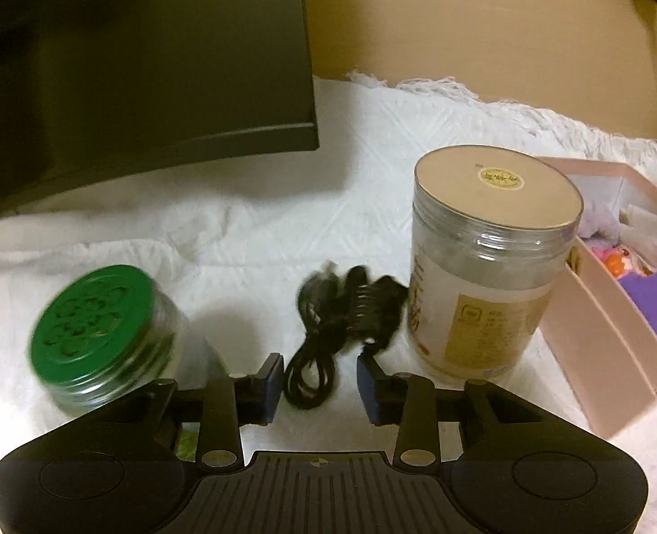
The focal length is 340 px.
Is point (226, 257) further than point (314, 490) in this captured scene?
Yes

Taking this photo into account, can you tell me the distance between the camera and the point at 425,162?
0.14 metres

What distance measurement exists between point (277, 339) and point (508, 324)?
131 mm

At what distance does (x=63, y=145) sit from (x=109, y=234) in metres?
0.10

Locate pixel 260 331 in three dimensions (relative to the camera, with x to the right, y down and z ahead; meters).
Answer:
(-0.042, 0.040, 0.204)

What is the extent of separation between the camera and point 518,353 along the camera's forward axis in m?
0.15

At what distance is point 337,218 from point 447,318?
145 mm

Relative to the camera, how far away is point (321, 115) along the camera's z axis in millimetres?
272

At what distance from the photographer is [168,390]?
0.264ft

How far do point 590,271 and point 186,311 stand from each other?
0.25 metres

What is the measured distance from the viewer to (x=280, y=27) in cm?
16.1

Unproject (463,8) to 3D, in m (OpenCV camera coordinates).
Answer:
(0.134, -0.255, 0.237)

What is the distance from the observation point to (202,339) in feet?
0.51

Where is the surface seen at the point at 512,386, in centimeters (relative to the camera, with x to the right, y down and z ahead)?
(10.2, 6.4, 15.6)

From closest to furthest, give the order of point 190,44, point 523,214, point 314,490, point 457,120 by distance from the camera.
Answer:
point 314,490, point 523,214, point 190,44, point 457,120

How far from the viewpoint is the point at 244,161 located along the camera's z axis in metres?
0.28

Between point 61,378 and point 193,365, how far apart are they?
6.0 cm

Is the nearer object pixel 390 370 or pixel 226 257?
pixel 390 370

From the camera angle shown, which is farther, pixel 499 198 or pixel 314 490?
pixel 499 198

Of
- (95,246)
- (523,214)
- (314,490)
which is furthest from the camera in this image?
(95,246)

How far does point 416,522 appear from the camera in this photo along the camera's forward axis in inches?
1.68

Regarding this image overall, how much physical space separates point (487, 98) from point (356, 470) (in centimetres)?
36.5

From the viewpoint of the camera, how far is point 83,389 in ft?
0.29
